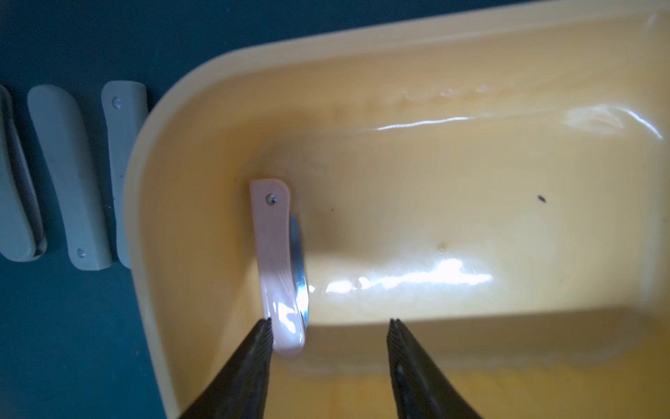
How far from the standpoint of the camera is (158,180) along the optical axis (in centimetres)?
8.1

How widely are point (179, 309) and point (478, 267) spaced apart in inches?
5.68

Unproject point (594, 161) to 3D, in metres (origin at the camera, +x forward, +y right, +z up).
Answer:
(0.115, 0.129, 0.019)

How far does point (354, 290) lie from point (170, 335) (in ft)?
0.286

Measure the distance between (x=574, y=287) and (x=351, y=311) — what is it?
0.120 meters

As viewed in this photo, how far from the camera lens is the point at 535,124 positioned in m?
0.115

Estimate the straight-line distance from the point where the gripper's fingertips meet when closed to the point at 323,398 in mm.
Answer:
56

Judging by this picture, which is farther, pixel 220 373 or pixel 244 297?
pixel 244 297

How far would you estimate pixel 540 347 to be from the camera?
12.8 centimetres

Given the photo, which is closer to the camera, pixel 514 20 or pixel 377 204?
pixel 514 20

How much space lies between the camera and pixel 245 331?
12.9 centimetres

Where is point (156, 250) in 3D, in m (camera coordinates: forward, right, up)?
(0.083, -0.062, -0.015)

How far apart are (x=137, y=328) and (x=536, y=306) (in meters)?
0.243

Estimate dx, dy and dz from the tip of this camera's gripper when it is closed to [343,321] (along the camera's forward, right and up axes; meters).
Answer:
(0.043, 0.007, -0.014)

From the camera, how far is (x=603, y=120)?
0.362 feet

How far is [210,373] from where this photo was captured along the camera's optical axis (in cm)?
10.2

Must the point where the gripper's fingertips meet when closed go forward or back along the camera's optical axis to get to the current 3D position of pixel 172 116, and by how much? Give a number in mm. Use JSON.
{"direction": "back", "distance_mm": 22}

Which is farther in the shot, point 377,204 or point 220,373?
point 377,204

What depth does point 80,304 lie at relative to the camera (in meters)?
0.154

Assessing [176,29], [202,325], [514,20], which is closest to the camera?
[514,20]

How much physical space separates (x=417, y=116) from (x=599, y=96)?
8.1 cm

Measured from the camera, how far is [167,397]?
0.277 ft

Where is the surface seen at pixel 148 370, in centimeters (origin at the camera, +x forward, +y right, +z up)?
(15.9, -12.5, -10.6)

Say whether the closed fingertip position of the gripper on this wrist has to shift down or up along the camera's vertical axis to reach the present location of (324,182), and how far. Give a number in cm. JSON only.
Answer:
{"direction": "up", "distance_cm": 6.1}

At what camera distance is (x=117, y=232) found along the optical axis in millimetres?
139

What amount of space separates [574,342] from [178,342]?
0.633 feet

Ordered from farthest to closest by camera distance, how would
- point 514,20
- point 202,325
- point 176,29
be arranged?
point 176,29 > point 202,325 > point 514,20
